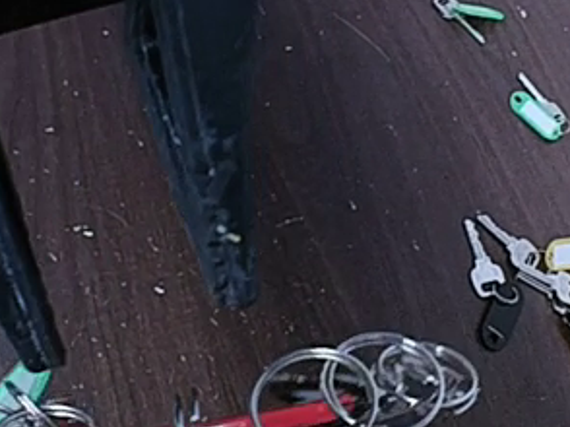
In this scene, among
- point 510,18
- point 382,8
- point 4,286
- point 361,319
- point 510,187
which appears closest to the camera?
point 4,286

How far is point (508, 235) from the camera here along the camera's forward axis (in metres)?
0.434

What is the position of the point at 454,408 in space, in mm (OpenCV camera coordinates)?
(99, 112, 363)

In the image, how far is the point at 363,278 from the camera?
15.38 inches

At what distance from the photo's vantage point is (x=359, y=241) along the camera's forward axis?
0.400 meters

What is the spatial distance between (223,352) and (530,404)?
0.197m

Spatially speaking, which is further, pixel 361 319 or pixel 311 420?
pixel 361 319

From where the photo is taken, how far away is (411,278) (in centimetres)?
40.0

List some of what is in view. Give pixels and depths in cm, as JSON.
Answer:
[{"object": "tabletop", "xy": [363, 162], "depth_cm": 42.5}]

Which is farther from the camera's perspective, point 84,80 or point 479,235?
point 479,235

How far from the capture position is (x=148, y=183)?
376 millimetres

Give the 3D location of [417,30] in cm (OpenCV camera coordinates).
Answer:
(10.5, -13.9, 49.1)

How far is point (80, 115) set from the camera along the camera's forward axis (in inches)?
14.98

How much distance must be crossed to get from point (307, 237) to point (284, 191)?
3.2 cm

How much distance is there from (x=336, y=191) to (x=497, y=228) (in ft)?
0.383

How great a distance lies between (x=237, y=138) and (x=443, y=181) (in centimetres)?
35.1

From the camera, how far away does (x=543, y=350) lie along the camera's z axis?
1.333 ft

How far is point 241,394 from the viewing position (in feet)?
1.124
